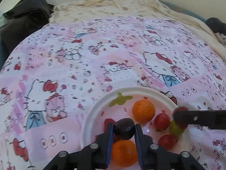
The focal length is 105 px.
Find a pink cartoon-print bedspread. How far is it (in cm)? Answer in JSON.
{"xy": [54, 72], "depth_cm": 21.7}
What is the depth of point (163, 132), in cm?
18.9
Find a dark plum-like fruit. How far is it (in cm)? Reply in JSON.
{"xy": [124, 129], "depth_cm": 10.8}
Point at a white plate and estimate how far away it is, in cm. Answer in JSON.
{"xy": [95, 113], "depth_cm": 17.5}
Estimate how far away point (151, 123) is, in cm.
20.0
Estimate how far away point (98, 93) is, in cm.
20.1
